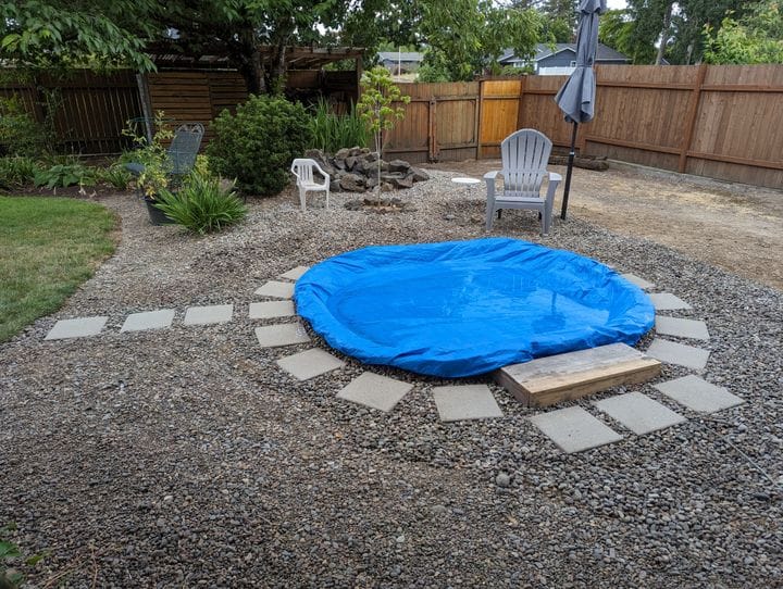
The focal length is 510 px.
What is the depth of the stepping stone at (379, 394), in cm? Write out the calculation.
Opposite edges: (337, 397), (412, 385)
Real size ≈ 35.4 cm
Size in the image = √((412 - 337)² + (397 - 385)²) = 76 px
Depth = focal length · real size / size in the image = 510 · 35.4 / 76 = 237.6 cm
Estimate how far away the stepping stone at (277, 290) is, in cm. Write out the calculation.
Opposite edges: (257, 288), (293, 293)
Real size ≈ 25.2 cm
Size in the image = √((293 - 257)² + (293 - 288)²) = 36 px
Depth = focal length · real size / size in the image = 510 · 25.2 / 36 = 357.0 cm
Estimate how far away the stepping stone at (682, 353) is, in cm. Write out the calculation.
Opposite edges: (648, 347), (707, 362)
Real size ≈ 32.4 cm
Size in the image = √((707 - 648)² + (362 - 347)²) = 61 px
Depth = focal length · real size / size in the image = 510 · 32.4 / 61 = 270.9 cm
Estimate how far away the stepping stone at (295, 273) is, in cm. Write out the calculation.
Opposite edges: (282, 279), (308, 266)
Real size ≈ 21.9 cm
Size in the image = √((308 - 282)² + (279 - 266)²) = 29 px
Depth = focal length · real size / size in the image = 510 · 21.9 / 29 = 385.1 cm
